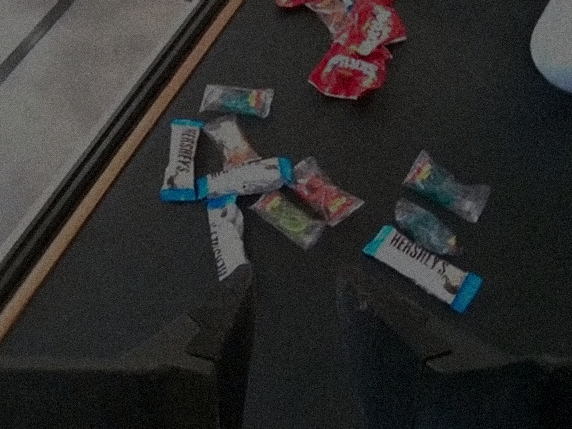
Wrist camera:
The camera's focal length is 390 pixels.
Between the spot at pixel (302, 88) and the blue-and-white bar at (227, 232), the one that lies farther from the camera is the spot at pixel (302, 88).
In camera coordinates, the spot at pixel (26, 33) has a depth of one hundred sixty-six centimetres.
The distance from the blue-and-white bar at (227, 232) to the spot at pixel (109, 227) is twelve centimetres.
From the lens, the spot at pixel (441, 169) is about thirty-seven centimetres away.
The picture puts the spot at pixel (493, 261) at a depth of thirty-five centimetres.
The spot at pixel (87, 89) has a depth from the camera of one hundred fifty-three centimetres.
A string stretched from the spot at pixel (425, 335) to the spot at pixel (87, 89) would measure one hundred seventy-six centimetres.
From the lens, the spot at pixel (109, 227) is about thirty-seven centimetres away.
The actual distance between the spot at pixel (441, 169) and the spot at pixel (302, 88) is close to seventeen centimetres.
